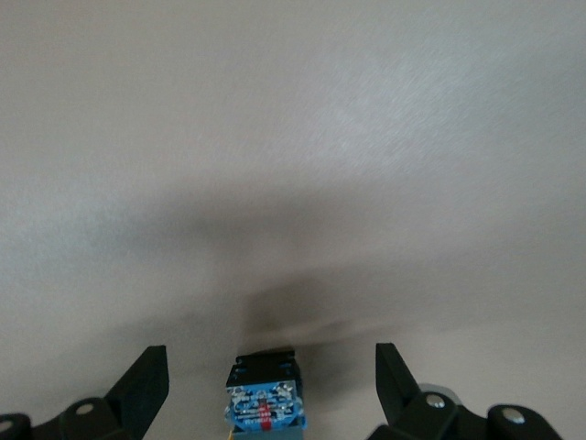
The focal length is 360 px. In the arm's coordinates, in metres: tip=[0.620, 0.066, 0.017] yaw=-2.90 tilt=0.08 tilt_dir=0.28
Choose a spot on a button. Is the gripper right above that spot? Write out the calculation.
Button: pixel (266, 400)
Going straight down, the gripper lands at: (277, 329)
Offset right in the picture ≈ -0.002 m
Offset up in the picture ≈ -0.022 m
Picture right, in the arm's axes = (cos(yaw), sin(yaw)) = (cos(-2.90), sin(-2.90)) = (-0.971, -0.239)
Picture up, in the arm's axes = (-sin(yaw), cos(yaw)) = (0.239, -0.971)
Move = offset right × picture right + offset up × picture up = -0.002 × (-0.971, -0.239) + (-0.022) × (0.239, -0.971) = (-0.003, 0.022) m
Goal = tip + move = (0.620, 0.066) + (-0.003, 0.022) = (0.617, 0.088) m
Length of the move = √((-0.003)² + 0.022²) = 0.022 m
Lined up (within 0.02 m)? 0.022 ≥ 0.02, so no
